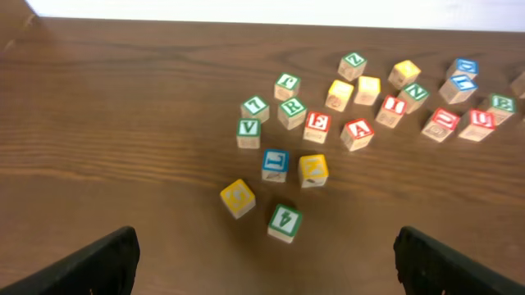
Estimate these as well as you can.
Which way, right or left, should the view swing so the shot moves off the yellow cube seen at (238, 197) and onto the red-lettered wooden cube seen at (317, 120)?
right
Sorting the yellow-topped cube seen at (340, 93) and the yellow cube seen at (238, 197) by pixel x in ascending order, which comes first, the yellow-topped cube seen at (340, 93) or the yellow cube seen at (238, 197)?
the yellow cube
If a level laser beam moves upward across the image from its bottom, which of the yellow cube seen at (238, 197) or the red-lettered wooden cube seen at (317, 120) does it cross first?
the yellow cube
